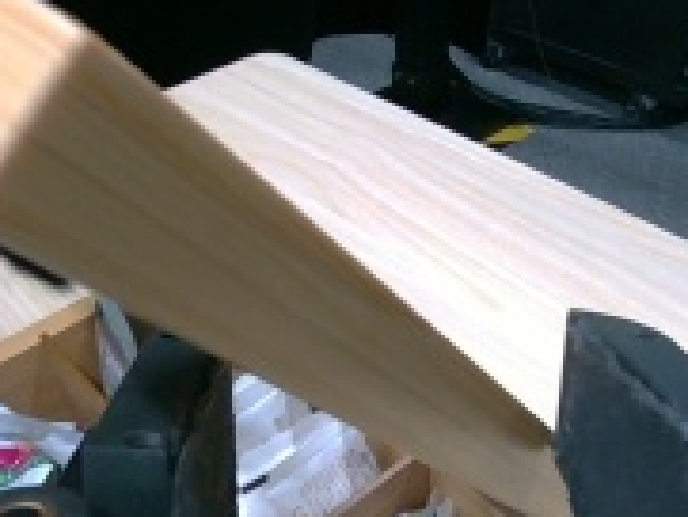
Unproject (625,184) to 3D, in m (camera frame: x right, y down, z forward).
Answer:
(0.536, -0.139, 1.602)

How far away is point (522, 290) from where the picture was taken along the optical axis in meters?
0.43

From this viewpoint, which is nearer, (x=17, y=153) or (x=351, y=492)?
(x=17, y=153)

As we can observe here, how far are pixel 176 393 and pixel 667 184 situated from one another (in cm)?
164.9

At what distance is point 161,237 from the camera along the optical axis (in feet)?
0.19

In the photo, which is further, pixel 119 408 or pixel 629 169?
pixel 629 169

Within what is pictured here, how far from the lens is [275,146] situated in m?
0.56

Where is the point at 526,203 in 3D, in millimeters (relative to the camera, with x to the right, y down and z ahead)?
(108, -32, 495)

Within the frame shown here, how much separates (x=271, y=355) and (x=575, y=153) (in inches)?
66.92

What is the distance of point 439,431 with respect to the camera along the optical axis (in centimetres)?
9.7

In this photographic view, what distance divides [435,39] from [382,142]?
3.845ft

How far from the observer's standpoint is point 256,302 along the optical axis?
66mm

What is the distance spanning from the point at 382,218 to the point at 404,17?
1.24 meters

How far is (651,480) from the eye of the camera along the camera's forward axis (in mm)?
75

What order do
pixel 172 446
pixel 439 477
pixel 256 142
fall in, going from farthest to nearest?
pixel 256 142 > pixel 439 477 > pixel 172 446

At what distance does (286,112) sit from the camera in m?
0.60

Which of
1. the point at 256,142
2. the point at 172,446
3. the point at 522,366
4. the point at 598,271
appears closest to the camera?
the point at 172,446

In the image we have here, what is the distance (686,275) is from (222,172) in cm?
42.4

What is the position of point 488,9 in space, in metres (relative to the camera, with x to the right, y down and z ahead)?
(0.294, -0.506, 1.734)

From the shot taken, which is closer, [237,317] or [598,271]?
[237,317]

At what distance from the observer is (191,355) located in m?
0.08

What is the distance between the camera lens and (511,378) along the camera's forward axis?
15.16 inches

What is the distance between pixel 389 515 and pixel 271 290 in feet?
0.69
